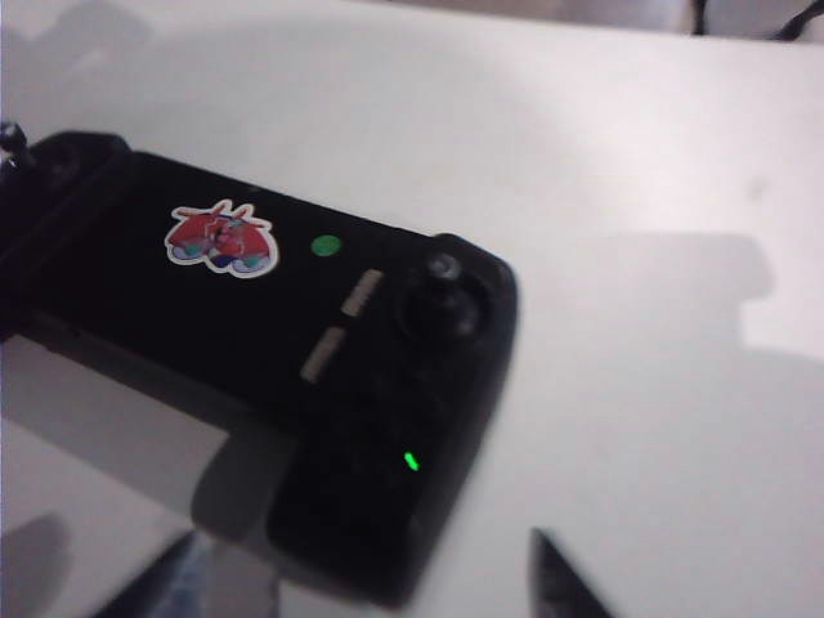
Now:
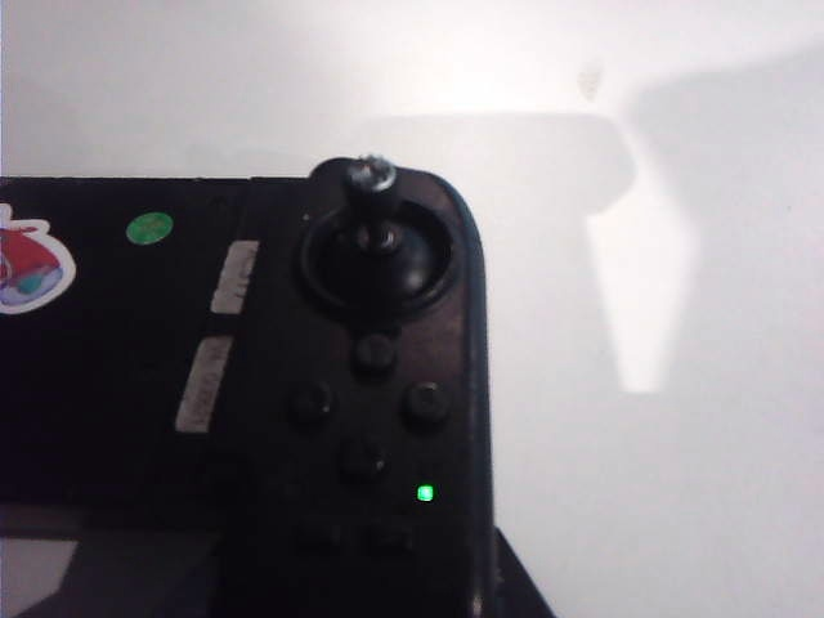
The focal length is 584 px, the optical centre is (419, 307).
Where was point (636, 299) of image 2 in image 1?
[776, 345]
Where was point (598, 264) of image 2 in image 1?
[751, 315]
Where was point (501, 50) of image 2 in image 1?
[706, 151]
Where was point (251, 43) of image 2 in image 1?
[518, 116]
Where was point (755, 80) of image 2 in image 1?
out of view
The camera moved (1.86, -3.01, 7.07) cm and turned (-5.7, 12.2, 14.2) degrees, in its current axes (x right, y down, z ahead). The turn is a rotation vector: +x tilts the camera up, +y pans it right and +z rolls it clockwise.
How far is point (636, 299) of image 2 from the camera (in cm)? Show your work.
In image 1: (776, 345)
Lens distortion: small
With the camera's turn undone = (776, 345) rotated by (5.7, -12.2, -14.2) degrees = (617, 220)
Parallax in y = 220 − 299 = -79 px
Pixels from centre = 220 − 307 = -87 px
Depth = (focal length × move down − pixels from centre × move ahead) / parallax = (584 × (-3.01) − (-87) × 7.07) / (-79) = (-1757.84 − (-615.09)) / (-79) = -1142.75 / (-79) = 14.5 cm
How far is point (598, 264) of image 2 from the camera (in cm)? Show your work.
In image 1: (751, 315)
Lens distortion: small
With the camera's turn undone = (751, 315) rotated by (5.7, -12.2, -14.2) degrees = (591, 198)
Parallax in y = 198 − 264 = -66 px
Pixels from centre = 198 − 307 = -109 px
Depth = (focal length × move down − pixels from centre × move ahead) / parallax = (584 × (-3.01) − (-109) × 7.07) / (-66) = (-1757.84 − (-770.63)) / (-66) = -987.21 / (-66) = 15.0 cm
